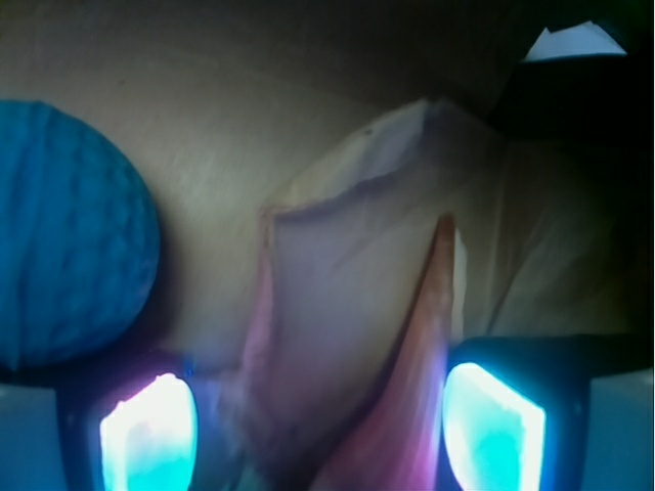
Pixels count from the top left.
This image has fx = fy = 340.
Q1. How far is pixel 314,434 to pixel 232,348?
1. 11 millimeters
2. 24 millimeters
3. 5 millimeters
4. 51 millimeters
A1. 2. 24 millimeters

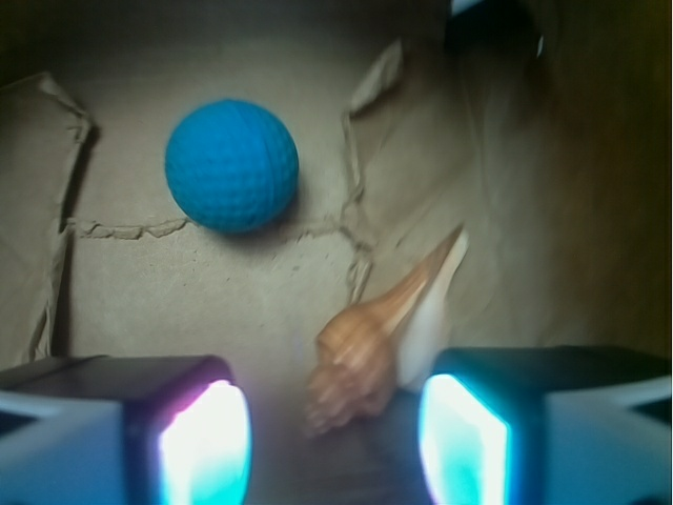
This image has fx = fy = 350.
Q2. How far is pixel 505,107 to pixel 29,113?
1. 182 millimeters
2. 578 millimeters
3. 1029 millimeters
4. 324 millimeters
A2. 1. 182 millimeters

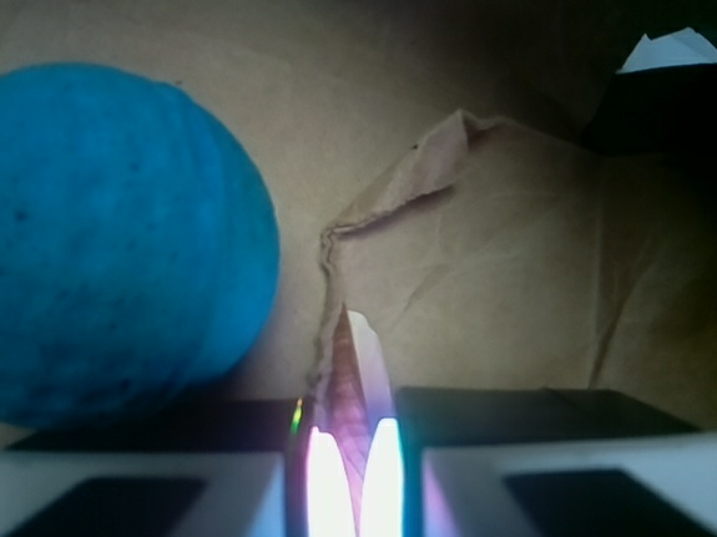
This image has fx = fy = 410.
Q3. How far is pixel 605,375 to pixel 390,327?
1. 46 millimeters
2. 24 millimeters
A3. 1. 46 millimeters

